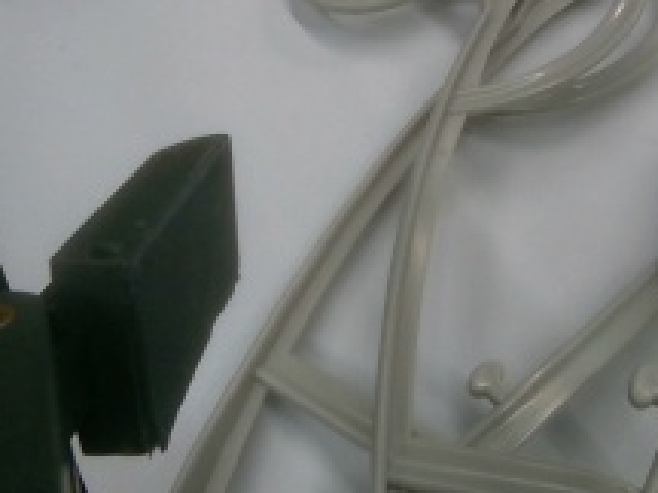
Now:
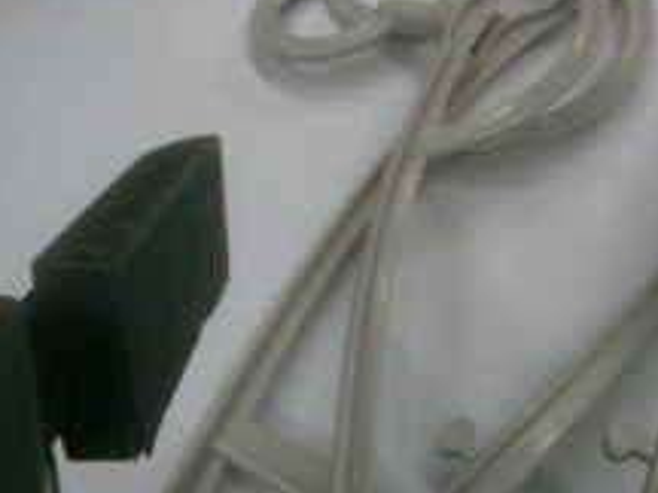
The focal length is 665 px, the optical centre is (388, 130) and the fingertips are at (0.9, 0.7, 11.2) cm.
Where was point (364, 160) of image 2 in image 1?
[402, 113]
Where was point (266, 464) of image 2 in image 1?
[306, 392]
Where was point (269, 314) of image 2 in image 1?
[307, 260]
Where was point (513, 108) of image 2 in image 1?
[547, 73]
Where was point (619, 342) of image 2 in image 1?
[645, 300]
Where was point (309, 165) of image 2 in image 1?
[347, 116]
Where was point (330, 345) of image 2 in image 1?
[367, 289]
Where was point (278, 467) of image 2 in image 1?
[317, 396]
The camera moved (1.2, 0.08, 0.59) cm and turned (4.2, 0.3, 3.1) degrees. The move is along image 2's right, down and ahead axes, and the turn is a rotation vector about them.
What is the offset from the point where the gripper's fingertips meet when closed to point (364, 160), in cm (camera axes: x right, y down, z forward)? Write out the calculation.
Same point in image 1: (402, 113)
Lens distortion: small
Without the rotation = (402, 113) rotated by (-4.2, -0.3, -3.1) degrees = (399, 161)
Shift in x = 399 - 364 = 35 px
Pixels from centre = 399 - 388 = 11 px
Depth = (focal length * move right - pixels from centre * move ahead) / shift = (665 * 1.2 - 11 * 0.59) / 35 = (798 - 6.49) / 35 = 791.51 / 35 = 22.6 cm
Right of the camera = (x - centre x) * depth / focal length = (364 - 388) * 22.6 / 665 = -0.8 cm
Down from the camera = (y - centre y) * depth / focal length = (160 - 130) * 22.6 / 665 = 1.0 cm
Offset = (right, down, depth) - fingertips = (-0.8, 1.0, 22.6) - (0.9, 0.7, 11.2) = (-1.7, 0.3, 11.4) cm
If I closed now, would that point be between the fingertips? no
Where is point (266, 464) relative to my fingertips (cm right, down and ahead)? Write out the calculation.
Same point in image 1: (306, 392)
Lens distortion: small
Without the rotation = (306, 392) rotated by (-4.2, -0.3, -3.1) degrees = (316, 455)
Shift in x = 316 - 266 = 50 px
Pixels from centre = 316 - 388 = -72 px
Depth = (focal length * move right - pixels from centre * move ahead) / shift = (665 * 1.2 - (-72) * 0.59) / 50 = (798 - (-42.48)) / 50 = 840.48 / 50 = 16.8 cm
Right of the camera = (x - centre x) * depth / focal length = (266 - 388) * 16.8 / 665 = -3.1 cm
Down from the camera = (y - centre y) * depth / focal length = (464 - 130) * 16.8 / 665 = 8.4 cm
Offset = (right, down, depth) - fingertips = (-3.1, 8.4, 16.8) - (0.9, 0.7, 11.2) = (-4.0, 7.7, 5.6) cm
If I closed now, would that point be between the fingertips? no
